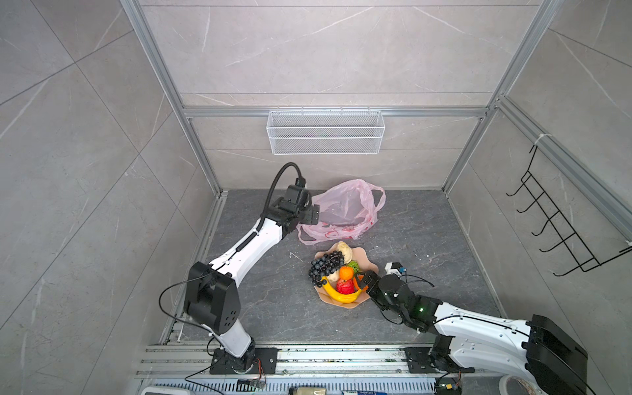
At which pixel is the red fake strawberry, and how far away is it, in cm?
(344, 286), 83.2 cm
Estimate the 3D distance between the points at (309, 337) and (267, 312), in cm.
17.0
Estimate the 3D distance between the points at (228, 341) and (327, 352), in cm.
35.7
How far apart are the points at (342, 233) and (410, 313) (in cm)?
38.3
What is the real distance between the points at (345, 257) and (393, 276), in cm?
25.2
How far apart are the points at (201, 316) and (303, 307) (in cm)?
45.4
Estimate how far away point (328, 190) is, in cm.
100.8
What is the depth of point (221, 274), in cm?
46.1
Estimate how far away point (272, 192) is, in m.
0.608
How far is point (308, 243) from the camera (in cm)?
101.5
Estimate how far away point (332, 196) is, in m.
1.028
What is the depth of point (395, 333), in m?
0.805
